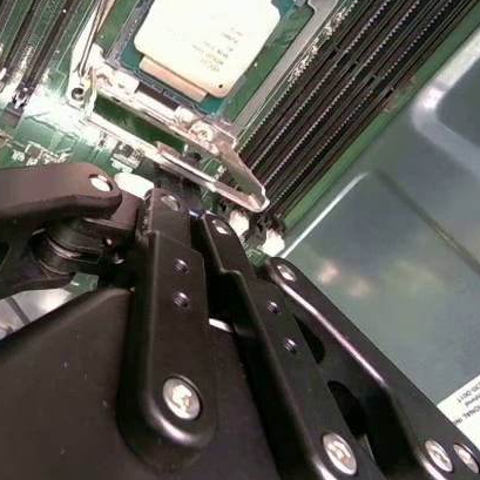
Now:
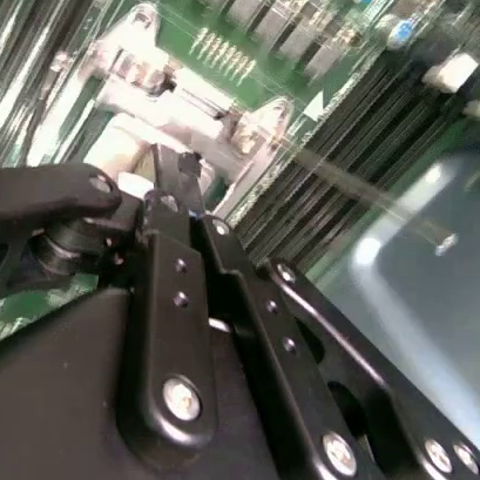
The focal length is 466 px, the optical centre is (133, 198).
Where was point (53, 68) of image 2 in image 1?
out of view
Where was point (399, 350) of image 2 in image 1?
[470, 174]
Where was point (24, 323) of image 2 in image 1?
hidden
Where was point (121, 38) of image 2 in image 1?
out of view
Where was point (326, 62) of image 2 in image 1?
out of view
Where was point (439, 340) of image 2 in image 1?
out of view
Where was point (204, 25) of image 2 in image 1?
out of view
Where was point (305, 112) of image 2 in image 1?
out of view
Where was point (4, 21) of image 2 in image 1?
out of view
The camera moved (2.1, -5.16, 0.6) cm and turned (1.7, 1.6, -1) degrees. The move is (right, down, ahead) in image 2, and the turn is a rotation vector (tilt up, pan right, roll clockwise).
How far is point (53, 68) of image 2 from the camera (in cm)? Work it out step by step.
In image 1: out of view, so can't triangulate
Depth ≈ 14.9 cm
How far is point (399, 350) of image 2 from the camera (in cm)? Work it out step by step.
In image 1: (470, 174)
Lens distortion: small
Without the rotation = (470, 174) rotated by (-1.7, -1.6, 1) degrees = (451, 194)
Shift in y = 194 - 350 = -156 px
Pixels from centre = 194 - 198 = -4 px
Depth = (focal length · move down - pixels from centre · move ahead) / shift = (466 · (-5.16) - (-4) · 0.6) / (-156) = (-2404.56 - (-2.4)) / (-156) = -2402.16 / (-156) = 15.4 cm
